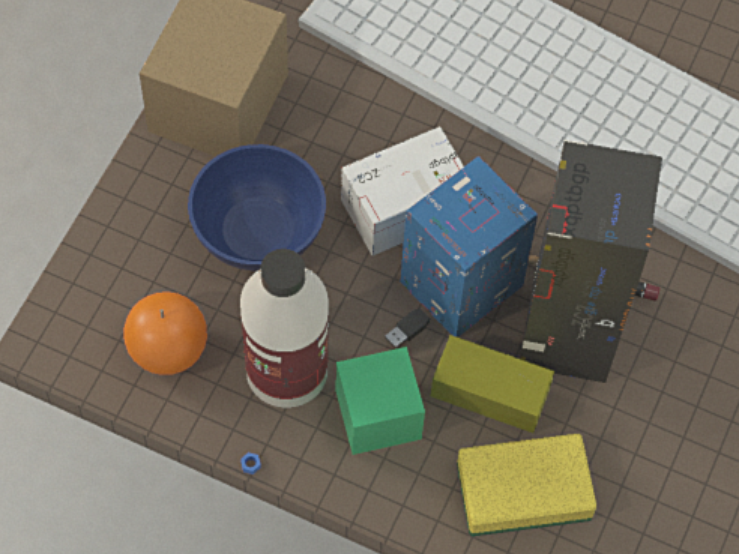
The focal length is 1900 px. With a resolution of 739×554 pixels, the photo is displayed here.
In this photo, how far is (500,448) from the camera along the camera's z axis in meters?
1.350

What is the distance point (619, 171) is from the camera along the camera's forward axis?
124.2cm

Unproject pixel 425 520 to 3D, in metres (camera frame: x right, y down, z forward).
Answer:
(0.040, 0.173, 1.352)

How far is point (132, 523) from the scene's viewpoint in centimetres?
222.6

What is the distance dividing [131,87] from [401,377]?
4.081ft

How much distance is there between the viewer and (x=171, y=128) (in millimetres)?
1473

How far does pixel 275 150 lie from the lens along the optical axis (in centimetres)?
144.0

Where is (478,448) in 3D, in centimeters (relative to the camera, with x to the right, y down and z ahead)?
(7.7, 12.1, 134.9)

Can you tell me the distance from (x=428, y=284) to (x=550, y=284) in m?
0.134

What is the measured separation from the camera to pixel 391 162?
1427mm

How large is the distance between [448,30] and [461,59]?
0.029m

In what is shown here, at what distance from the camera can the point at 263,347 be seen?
1305mm

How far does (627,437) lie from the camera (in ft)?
4.543

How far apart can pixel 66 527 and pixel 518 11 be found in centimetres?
97.7
